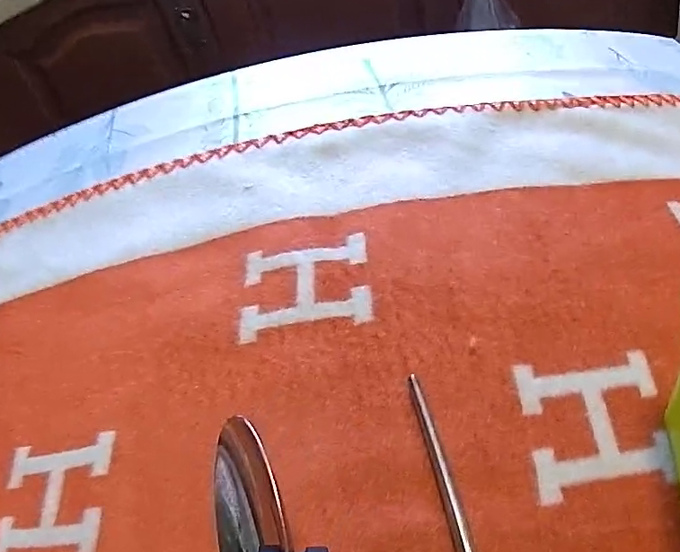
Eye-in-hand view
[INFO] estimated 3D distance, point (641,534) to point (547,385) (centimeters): 5.2
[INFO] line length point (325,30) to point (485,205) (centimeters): 69.7
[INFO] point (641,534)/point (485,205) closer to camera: point (641,534)
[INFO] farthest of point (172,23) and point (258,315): point (172,23)
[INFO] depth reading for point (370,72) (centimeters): 33.1
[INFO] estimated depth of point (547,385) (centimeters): 15.5
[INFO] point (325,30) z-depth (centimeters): 80.9
